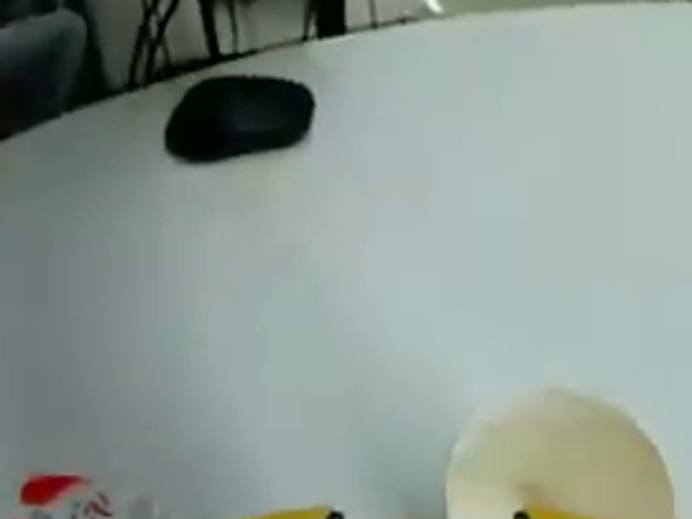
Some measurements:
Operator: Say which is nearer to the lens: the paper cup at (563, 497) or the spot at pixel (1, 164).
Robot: Looks like the paper cup at (563, 497).
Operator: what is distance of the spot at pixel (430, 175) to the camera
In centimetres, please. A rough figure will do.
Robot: The camera is 32 cm from the spot at pixel (430, 175).
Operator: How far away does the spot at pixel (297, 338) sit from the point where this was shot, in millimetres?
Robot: The depth is 255 mm.
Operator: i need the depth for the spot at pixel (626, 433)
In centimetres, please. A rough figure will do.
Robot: About 14 cm from the camera.
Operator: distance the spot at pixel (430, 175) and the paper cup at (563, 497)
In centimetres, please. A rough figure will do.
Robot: roughly 22 cm
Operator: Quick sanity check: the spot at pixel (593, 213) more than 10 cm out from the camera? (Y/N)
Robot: Y
